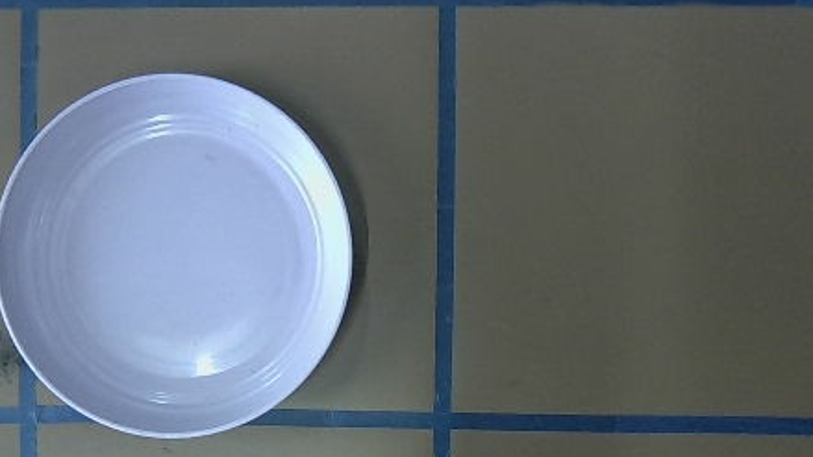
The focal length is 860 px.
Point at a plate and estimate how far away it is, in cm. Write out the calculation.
Pixel: (171, 239)
Opposite edges: (172, 74), (172, 437)
Apparent size = 437 - 74 = 363 px
Actual size ≈ 19.6 cm
Distance = focal length · actual size / apparent size = 860 · 19.6 / 363 = 46.4 cm
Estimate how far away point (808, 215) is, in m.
0.47
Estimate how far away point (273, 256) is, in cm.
48.0
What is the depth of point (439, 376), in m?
0.48
